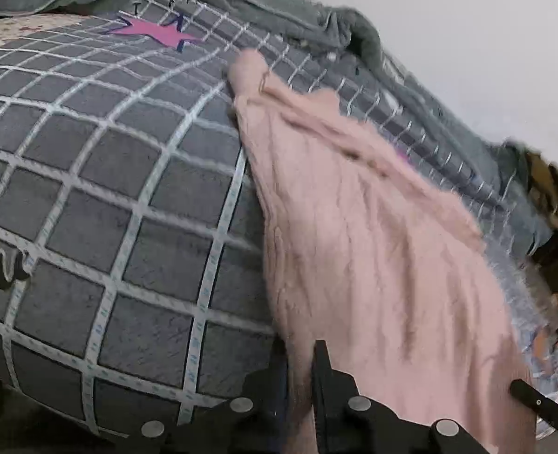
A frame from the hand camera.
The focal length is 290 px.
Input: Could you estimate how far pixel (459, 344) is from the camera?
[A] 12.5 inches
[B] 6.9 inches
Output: B
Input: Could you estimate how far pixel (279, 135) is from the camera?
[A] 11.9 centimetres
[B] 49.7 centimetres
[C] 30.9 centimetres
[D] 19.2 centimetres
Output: D
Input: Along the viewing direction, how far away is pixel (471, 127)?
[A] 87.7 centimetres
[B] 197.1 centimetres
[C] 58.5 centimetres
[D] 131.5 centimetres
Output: A
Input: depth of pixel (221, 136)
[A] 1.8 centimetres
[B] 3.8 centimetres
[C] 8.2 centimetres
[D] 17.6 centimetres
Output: D
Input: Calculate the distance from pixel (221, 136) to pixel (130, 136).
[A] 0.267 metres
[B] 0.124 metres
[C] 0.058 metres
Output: C
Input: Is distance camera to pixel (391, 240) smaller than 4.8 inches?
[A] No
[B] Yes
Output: A
